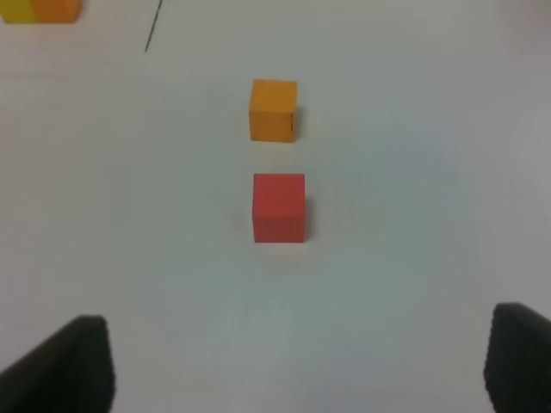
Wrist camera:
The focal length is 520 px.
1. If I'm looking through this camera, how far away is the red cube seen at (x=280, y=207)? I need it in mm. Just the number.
392
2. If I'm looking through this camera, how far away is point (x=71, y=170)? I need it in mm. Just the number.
462
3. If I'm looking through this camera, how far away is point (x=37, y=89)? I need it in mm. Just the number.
527
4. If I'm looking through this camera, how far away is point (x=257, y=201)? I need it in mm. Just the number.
394
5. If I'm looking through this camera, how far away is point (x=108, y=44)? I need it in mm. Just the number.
575
